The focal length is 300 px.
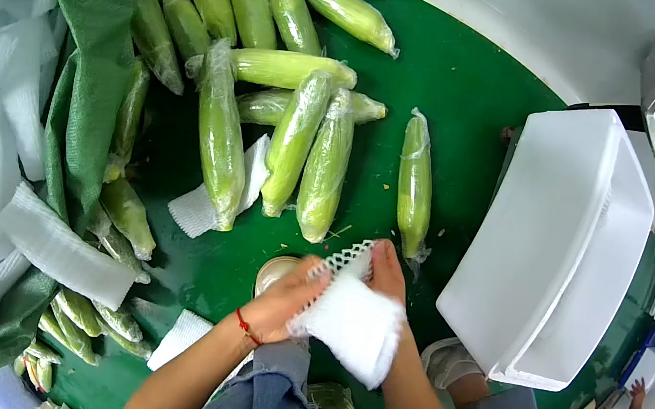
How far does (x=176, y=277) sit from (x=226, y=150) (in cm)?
27.2

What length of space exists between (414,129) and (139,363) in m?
0.79

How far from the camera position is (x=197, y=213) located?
17.33 inches

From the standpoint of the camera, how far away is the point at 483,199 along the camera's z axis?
1.667ft

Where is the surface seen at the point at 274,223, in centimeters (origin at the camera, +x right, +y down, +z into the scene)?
(-8.6, 3.1, 47.5)

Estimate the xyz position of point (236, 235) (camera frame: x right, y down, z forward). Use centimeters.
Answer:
(-15.0, 5.1, 47.4)

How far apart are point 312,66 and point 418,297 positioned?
0.44 metres

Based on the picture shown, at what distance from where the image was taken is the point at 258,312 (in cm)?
31.9

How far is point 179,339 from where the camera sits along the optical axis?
18.41 inches

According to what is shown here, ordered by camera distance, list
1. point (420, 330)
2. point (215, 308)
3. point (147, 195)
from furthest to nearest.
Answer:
point (420, 330) → point (215, 308) → point (147, 195)

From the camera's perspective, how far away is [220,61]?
31.9 cm

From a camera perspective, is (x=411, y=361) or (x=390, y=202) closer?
(x=411, y=361)

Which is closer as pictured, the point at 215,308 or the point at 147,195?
the point at 147,195

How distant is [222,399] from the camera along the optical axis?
0.23 meters

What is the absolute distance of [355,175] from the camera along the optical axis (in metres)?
0.47

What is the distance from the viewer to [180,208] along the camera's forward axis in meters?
0.44

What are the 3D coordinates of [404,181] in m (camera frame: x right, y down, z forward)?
(0.119, -0.036, 0.447)

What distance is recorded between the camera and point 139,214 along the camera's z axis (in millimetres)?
369

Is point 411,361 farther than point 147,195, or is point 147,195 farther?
point 147,195

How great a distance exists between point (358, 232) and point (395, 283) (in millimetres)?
149

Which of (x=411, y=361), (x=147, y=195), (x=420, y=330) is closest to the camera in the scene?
(x=411, y=361)

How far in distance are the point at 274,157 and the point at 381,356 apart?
0.908 feet

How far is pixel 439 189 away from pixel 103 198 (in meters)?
0.54
